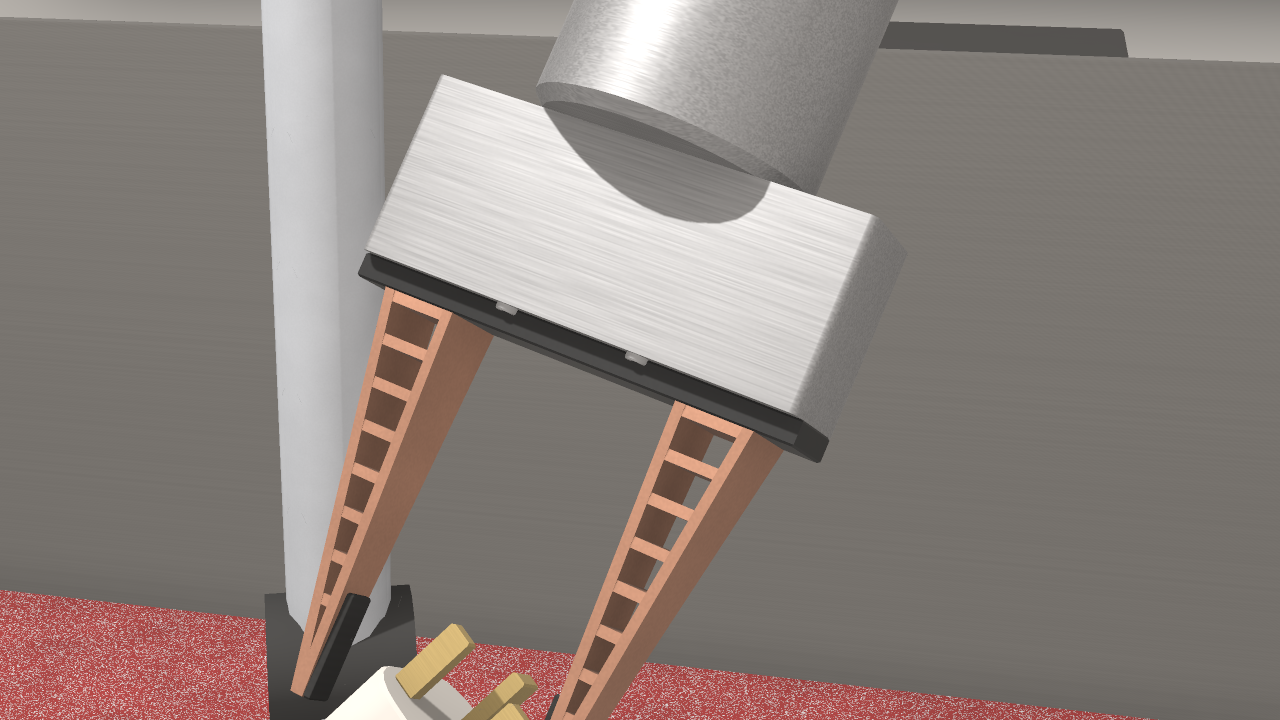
> Check which of pixel (231, 103) and pixel (368, 347) is farther from the camera.
Pixel (231, 103).
> How far does pixel (368, 347) sit from pixel (231, 103)?
0.53 m.
> Give me the depth of pixel (55, 483).
1.40 m.
